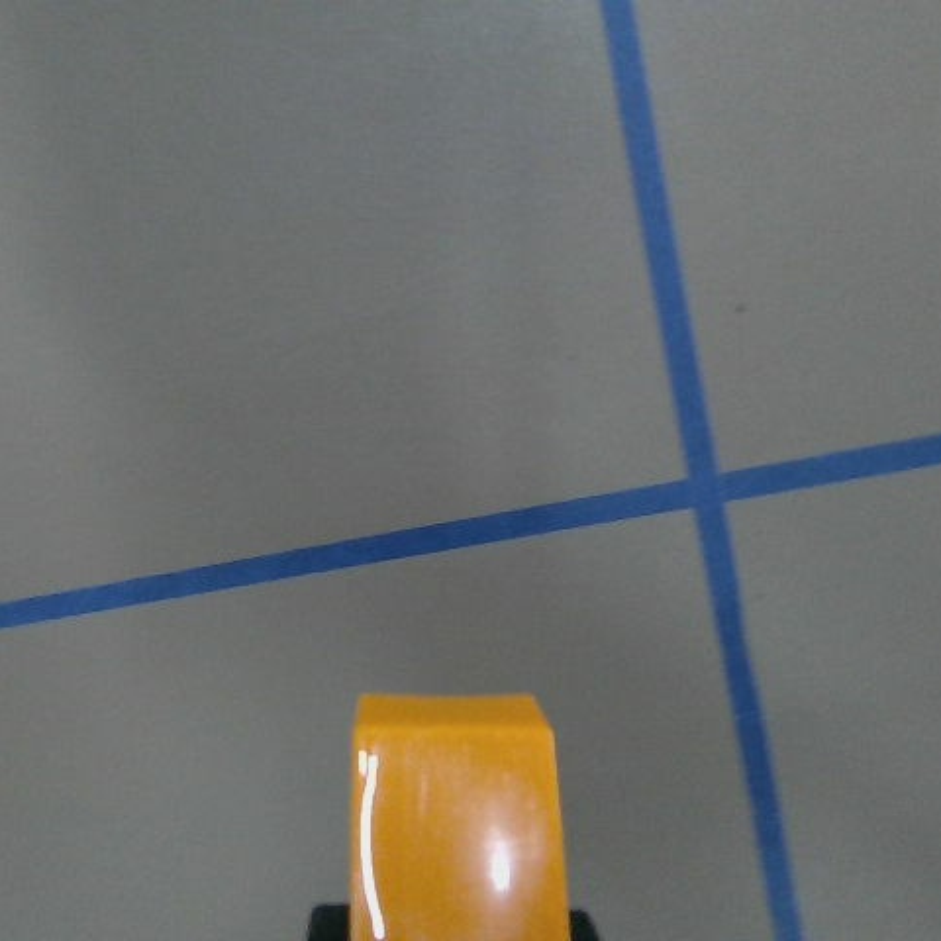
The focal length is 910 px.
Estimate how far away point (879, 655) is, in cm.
29.6
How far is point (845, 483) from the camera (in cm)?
29.2
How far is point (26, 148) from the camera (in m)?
0.320
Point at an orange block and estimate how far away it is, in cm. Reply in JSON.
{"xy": [459, 861], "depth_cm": 12.4}
